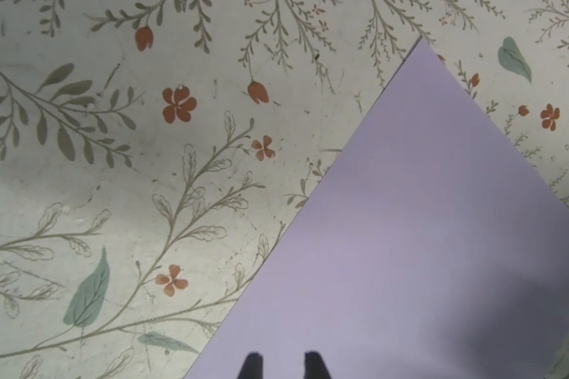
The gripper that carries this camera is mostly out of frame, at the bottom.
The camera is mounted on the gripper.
What's the straight-line gap from fingertip to the purple paper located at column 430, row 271 (centimetres)? About 13.7 cm
